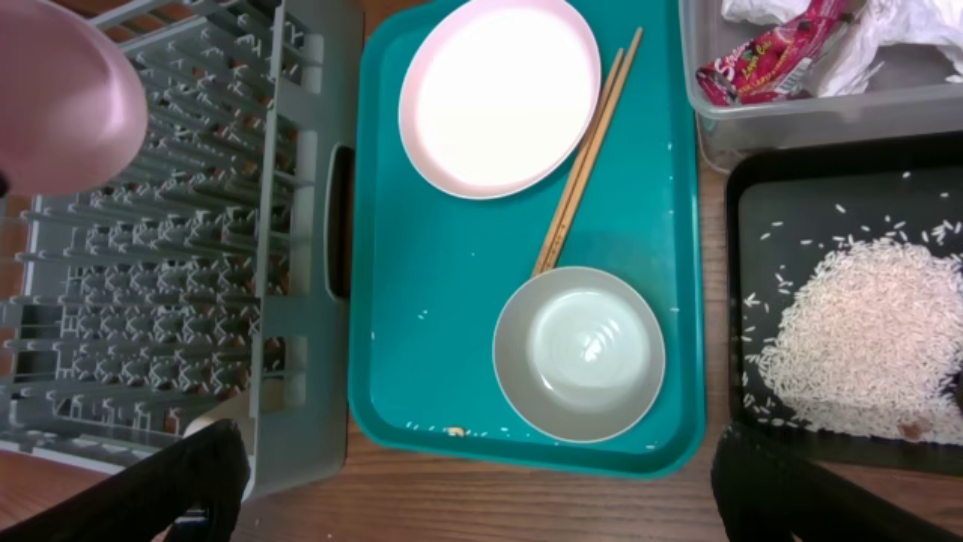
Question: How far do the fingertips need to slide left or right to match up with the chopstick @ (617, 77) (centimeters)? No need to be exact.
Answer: right by 11

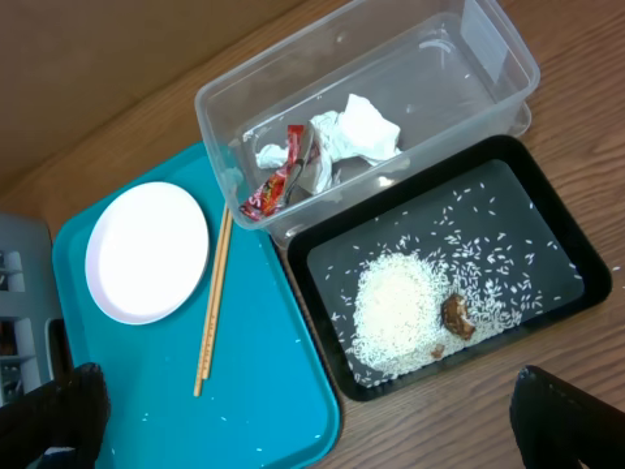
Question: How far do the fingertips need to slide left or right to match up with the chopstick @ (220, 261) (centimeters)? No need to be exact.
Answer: left by 11

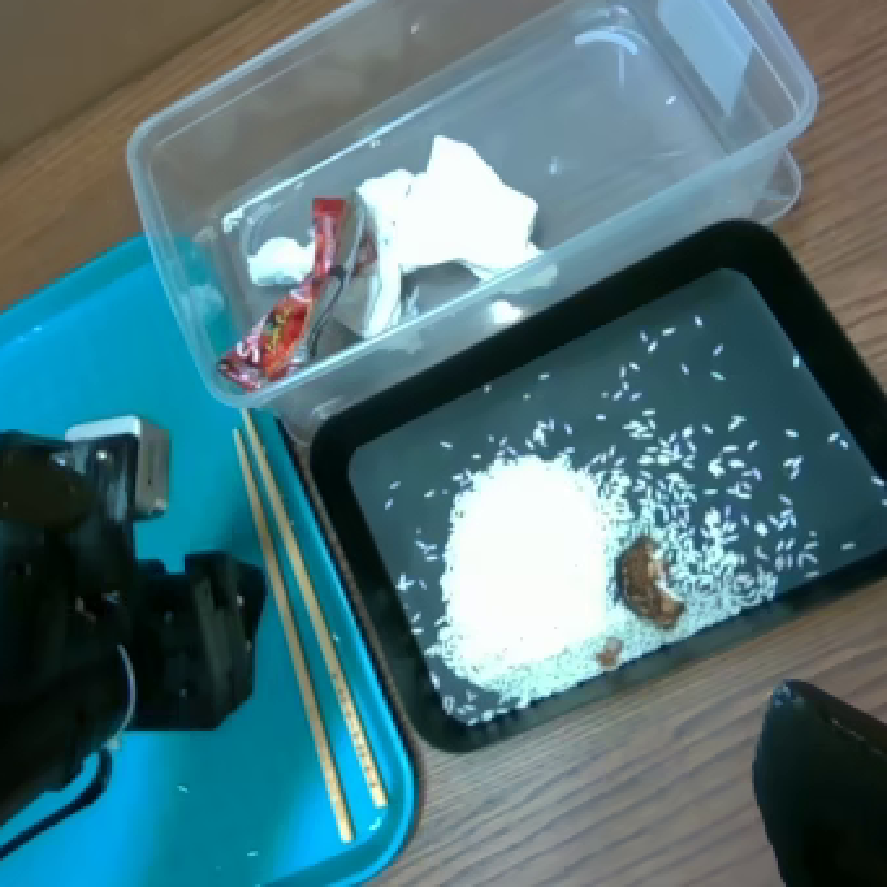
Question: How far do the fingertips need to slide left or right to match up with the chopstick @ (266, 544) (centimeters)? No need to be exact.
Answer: left by 5

